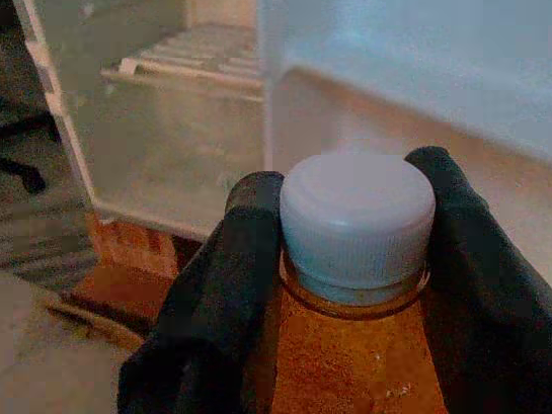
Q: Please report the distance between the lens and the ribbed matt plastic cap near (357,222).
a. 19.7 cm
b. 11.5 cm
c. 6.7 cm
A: c
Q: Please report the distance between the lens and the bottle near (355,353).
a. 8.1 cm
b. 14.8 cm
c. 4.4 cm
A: a
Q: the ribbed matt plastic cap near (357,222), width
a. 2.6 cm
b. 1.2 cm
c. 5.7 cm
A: a
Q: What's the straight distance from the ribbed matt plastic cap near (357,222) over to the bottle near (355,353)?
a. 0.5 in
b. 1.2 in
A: b
